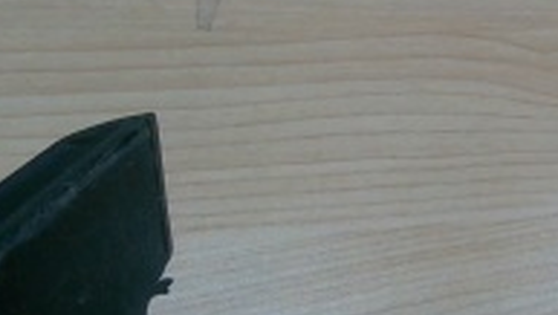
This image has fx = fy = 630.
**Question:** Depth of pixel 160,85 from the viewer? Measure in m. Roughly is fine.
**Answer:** 0.20

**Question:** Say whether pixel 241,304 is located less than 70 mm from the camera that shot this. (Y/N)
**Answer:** N

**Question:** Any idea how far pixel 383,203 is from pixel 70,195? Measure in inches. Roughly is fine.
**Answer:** 4

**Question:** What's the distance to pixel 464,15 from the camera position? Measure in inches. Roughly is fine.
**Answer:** 9

